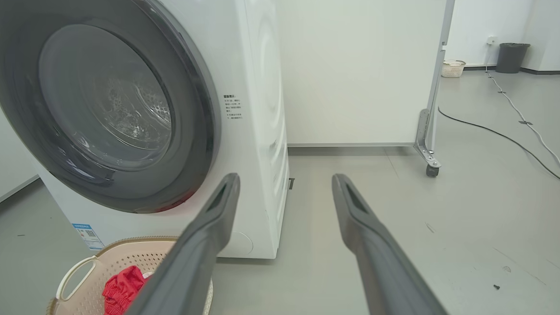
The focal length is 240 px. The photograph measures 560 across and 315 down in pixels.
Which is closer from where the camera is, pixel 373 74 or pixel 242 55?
pixel 242 55

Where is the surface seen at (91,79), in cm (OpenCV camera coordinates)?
(-39.5, -16.5, 48.7)

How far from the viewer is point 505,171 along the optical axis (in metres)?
0.97

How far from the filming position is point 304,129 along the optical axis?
119.2 centimetres

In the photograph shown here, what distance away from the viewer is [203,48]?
428mm

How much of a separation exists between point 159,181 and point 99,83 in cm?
23.8

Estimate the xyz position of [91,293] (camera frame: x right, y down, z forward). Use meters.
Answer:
(-0.456, 0.325, 0.514)

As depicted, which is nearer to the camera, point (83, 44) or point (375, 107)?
point (83, 44)

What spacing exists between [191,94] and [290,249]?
1.790 ft

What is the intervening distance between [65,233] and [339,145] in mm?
1279

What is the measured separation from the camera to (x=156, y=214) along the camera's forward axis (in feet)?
2.01

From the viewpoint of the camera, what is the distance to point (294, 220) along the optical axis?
2.811 feet

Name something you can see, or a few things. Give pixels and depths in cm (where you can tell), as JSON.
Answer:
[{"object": "small basket", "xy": [452, 69]}, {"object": "dark bin", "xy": [512, 57], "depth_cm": 270.4}, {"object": "cable", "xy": [517, 142]}]

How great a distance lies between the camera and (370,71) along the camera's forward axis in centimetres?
102.3

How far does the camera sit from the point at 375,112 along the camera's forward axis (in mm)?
1101

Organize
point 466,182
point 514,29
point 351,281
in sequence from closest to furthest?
point 351,281
point 466,182
point 514,29

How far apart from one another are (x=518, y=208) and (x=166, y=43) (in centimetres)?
111.9

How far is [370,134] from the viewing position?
115.3 cm
